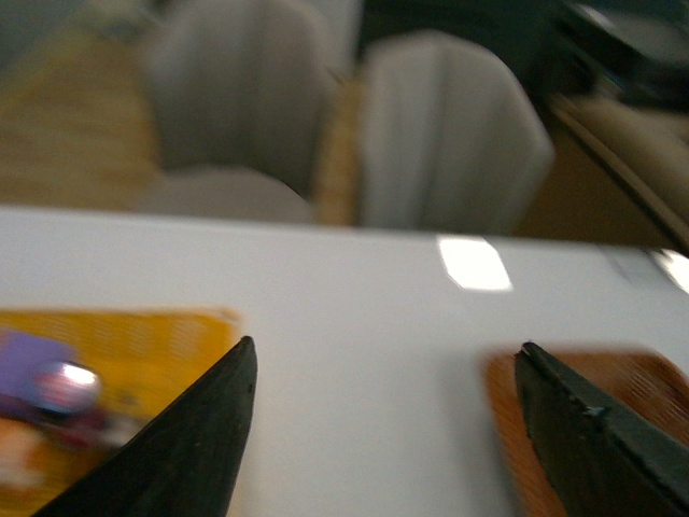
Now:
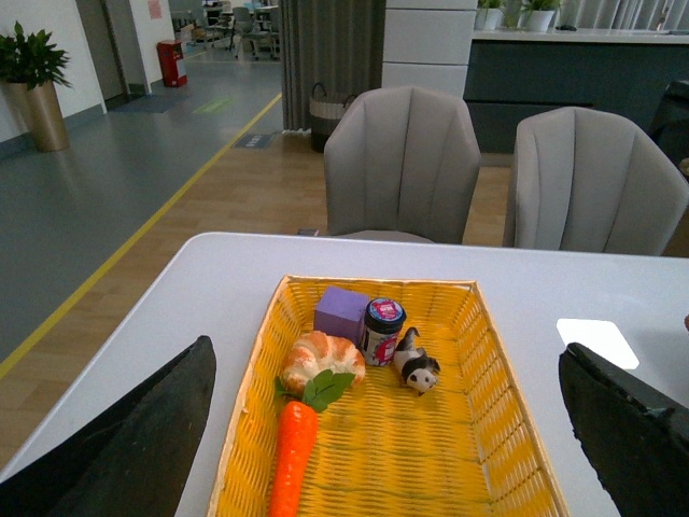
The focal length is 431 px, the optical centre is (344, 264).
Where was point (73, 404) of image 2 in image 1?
out of view
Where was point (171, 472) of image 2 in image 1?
on the gripper
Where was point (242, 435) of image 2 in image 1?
out of view
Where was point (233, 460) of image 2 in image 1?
out of view
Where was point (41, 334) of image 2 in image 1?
out of view
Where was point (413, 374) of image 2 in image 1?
hidden
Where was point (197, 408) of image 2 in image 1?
on the gripper
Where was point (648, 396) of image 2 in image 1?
on the gripper
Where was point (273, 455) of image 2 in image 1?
out of view
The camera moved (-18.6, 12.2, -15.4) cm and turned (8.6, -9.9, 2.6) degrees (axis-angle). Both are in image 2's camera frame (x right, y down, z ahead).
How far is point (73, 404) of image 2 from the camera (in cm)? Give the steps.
In image 1: out of view, so can't triangulate
Estimated depth ≈ 51.0 cm
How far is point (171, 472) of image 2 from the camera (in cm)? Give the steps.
In image 1: it moves with the camera, so can't triangulate
Estimated depth ≈ 8.2 cm
